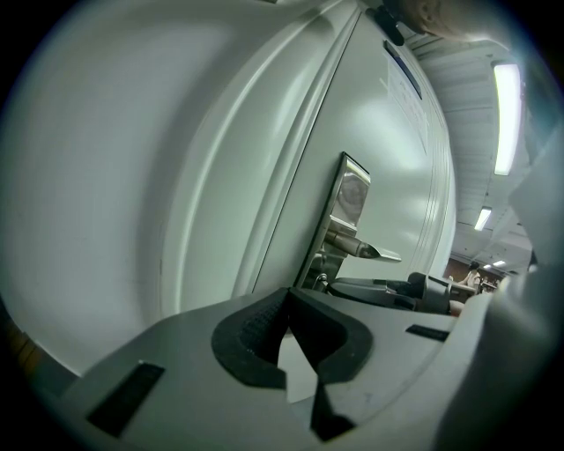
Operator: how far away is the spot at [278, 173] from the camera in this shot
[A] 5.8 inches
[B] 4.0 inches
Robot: A
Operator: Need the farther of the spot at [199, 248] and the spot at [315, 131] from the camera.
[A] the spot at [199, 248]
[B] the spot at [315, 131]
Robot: B
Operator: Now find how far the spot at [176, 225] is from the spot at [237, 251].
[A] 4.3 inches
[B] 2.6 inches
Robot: B
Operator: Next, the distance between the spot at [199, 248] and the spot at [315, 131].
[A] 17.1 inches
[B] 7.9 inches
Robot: B
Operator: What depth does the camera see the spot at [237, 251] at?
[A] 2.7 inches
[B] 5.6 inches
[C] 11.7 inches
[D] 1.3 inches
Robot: B
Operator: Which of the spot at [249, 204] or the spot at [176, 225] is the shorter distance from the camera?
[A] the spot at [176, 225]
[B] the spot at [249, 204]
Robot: A
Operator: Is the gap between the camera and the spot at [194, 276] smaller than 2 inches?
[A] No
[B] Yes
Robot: A
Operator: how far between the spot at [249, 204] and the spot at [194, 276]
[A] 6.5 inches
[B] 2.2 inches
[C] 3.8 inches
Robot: C
